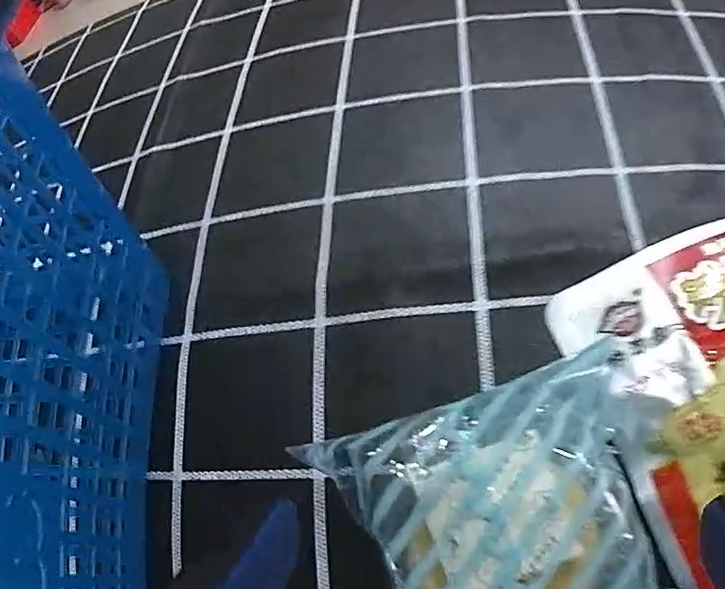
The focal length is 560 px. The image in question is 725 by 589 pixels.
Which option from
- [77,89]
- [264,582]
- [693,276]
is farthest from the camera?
[77,89]

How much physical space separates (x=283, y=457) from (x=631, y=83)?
7.29 inches

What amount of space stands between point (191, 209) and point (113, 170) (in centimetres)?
6.4

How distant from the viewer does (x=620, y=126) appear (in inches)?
7.16

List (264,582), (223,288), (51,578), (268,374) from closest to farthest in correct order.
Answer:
1. (264,582)
2. (51,578)
3. (268,374)
4. (223,288)

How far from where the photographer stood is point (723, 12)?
198mm

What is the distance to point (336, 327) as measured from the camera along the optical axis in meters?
0.18

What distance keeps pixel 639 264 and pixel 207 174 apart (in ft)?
0.55

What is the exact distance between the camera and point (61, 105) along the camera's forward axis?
0.969 ft

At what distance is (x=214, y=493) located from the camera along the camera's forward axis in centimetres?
16.4

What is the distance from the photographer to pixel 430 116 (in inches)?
8.07

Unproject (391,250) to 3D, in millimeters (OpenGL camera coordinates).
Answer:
(9, 14, -183)

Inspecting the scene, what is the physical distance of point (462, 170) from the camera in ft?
0.62

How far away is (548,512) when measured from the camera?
0.10 metres

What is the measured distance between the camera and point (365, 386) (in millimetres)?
165

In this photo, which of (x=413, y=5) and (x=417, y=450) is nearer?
(x=417, y=450)

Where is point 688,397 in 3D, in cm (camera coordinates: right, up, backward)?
(8.3, -2.6, -12.4)

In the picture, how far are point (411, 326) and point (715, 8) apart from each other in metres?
0.21

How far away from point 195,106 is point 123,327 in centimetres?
12.6

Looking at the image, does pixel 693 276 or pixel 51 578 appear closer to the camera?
pixel 51 578

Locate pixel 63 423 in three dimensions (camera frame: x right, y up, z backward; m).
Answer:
(-0.082, -0.031, -0.131)

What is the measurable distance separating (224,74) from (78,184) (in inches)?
5.07

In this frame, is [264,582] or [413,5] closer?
[264,582]
